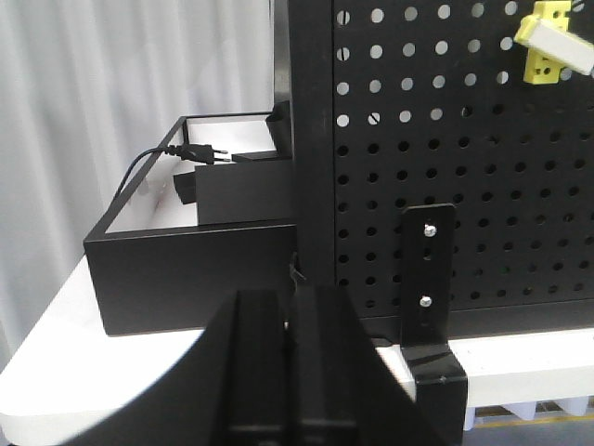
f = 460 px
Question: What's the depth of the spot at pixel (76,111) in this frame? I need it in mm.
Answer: 949

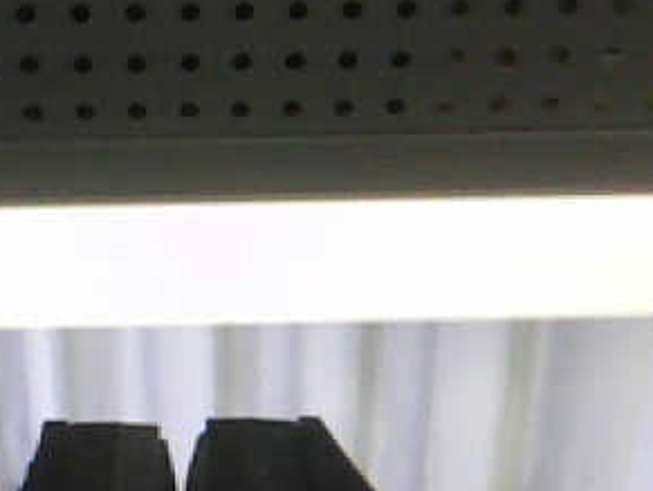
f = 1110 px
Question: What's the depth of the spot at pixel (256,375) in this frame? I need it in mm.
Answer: 1282

